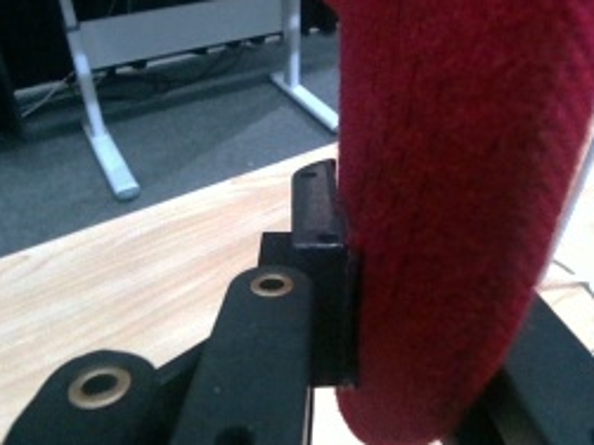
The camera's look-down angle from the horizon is 39°.
